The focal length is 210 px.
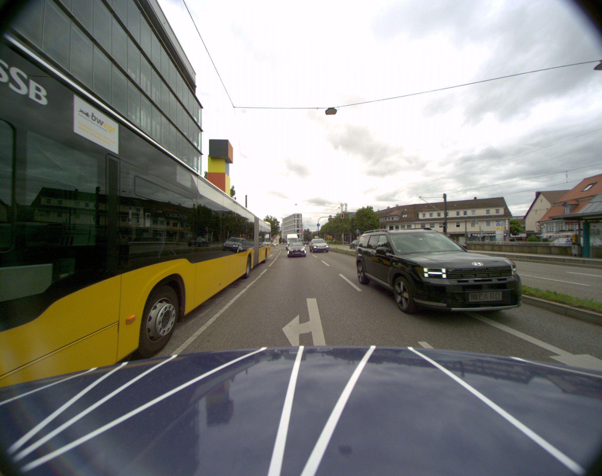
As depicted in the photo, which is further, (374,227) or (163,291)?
(374,227)

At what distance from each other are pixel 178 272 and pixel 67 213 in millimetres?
1715

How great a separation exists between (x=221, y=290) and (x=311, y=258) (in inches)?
520

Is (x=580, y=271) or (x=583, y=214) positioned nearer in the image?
(x=580, y=271)

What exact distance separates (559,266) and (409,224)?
167 feet

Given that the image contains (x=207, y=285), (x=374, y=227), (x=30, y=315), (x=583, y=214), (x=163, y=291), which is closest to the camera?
(x=30, y=315)

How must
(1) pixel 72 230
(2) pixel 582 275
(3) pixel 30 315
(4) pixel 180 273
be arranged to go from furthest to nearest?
(2) pixel 582 275 → (4) pixel 180 273 → (1) pixel 72 230 → (3) pixel 30 315

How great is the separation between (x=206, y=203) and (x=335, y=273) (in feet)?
24.0

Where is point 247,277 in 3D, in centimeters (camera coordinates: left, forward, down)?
(229, 888, 154)

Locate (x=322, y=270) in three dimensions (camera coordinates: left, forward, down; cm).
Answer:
(-110, 1144, 164)

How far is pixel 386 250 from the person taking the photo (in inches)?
209

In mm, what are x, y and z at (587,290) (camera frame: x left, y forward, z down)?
(-8641, 6391, 1514)

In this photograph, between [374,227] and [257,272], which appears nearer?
[257,272]

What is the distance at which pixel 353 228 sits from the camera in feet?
223

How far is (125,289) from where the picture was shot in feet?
7.45

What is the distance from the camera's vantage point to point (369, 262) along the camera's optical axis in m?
6.00

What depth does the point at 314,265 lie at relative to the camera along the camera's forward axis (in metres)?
13.7

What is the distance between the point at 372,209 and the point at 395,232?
951 cm

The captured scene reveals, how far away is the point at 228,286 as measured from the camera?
604cm

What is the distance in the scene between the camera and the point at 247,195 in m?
43.8

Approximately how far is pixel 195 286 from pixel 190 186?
1.88m

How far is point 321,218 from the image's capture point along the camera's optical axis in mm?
41105

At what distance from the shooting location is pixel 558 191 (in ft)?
167
